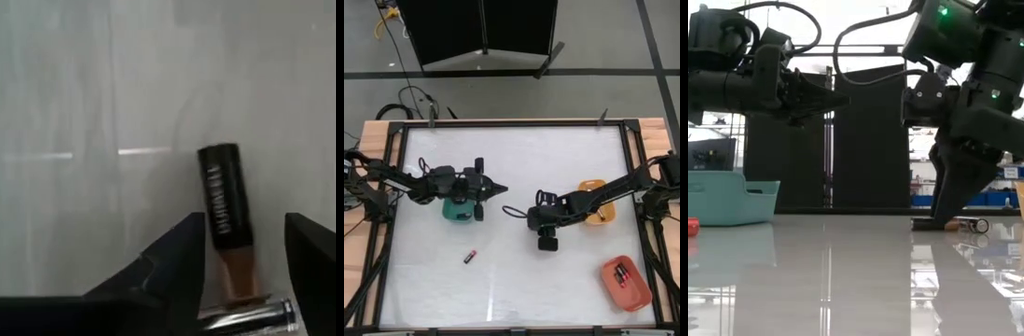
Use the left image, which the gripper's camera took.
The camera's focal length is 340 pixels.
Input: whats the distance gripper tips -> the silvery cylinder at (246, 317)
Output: 28 millimetres
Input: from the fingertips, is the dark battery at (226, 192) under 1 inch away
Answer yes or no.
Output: yes
